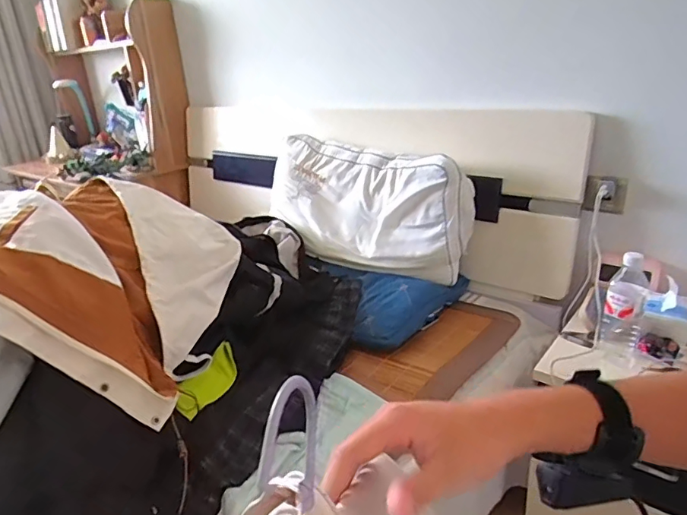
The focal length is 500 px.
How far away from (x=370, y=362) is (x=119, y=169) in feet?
4.67

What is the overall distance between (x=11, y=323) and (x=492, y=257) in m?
1.20

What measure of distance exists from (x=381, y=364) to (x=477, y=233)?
0.54 m

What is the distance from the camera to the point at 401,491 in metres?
0.31

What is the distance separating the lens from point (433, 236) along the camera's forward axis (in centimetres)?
132.3

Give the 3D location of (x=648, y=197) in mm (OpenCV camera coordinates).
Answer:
(723, -143, 1183)

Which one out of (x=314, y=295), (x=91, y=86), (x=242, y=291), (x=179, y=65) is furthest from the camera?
(x=91, y=86)

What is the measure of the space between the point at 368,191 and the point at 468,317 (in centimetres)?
45.8

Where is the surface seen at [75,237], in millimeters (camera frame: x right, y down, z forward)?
(-408, -31, 765)

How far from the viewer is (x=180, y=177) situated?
2.11 m

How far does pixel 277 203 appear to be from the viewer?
1.62 meters

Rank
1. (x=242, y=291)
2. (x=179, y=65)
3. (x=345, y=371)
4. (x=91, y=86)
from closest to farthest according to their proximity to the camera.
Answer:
(x=242, y=291) < (x=345, y=371) < (x=179, y=65) < (x=91, y=86)

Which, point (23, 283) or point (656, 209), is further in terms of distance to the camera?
point (656, 209)

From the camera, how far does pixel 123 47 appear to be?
1.95m

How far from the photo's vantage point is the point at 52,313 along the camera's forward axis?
2.150 ft

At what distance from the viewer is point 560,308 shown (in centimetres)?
131.7

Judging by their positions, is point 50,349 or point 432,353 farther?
point 432,353

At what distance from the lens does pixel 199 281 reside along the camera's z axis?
832 millimetres

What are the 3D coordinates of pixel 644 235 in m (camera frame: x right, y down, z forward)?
(0.706, -0.050, 1.170)

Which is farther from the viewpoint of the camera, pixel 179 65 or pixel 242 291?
pixel 179 65

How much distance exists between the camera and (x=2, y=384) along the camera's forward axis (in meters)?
0.65

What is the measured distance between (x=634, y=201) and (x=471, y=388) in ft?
2.04

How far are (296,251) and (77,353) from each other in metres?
0.82
